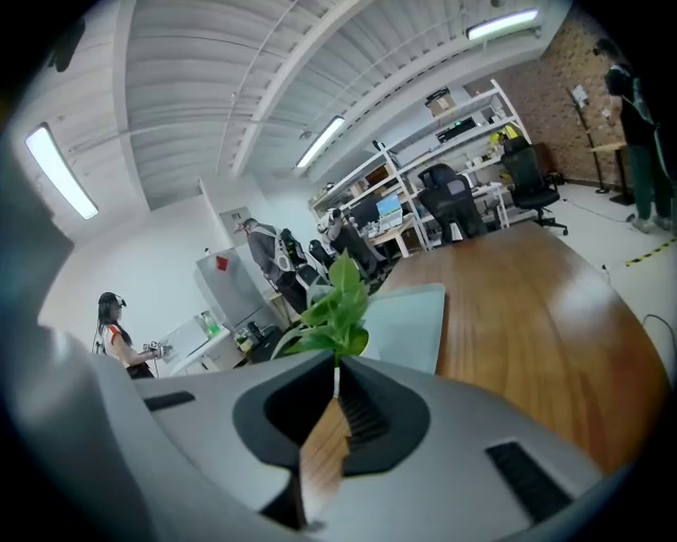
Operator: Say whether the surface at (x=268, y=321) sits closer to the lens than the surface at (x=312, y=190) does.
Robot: yes
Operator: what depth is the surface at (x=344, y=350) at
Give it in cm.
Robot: I'd estimate 22cm.
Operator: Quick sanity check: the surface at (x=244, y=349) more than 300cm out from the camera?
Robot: no
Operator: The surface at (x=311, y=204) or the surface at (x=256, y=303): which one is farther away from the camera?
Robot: The surface at (x=311, y=204) is further away.
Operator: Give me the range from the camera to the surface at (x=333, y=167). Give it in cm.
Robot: The surface at (x=333, y=167) sits about 343cm away.
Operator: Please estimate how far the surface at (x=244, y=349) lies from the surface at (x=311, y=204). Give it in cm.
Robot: roughly 308cm
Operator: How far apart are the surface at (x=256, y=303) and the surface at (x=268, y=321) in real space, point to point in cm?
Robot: About 28cm.
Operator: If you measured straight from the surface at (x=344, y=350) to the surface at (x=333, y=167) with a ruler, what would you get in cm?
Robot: The distance is about 410cm.
